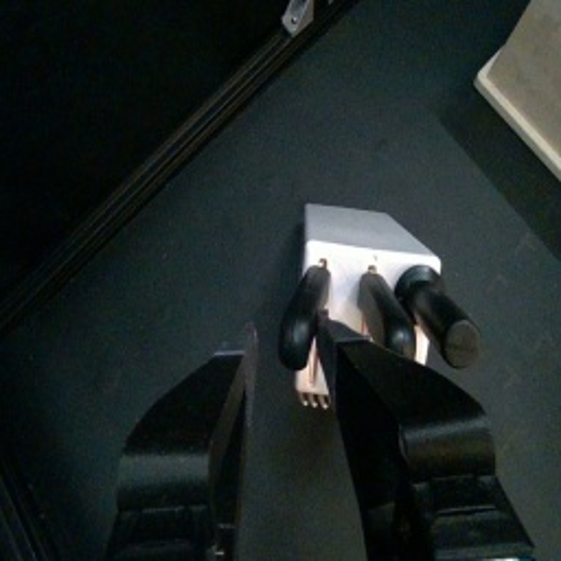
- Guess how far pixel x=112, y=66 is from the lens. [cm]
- About 26.4 cm.
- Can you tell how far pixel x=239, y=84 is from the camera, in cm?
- About 36.1 cm.
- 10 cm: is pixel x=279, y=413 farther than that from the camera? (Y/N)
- Y.
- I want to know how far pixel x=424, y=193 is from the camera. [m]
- About 0.333 m.
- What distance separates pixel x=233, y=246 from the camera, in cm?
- About 33.5 cm.
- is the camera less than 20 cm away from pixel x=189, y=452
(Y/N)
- Y.
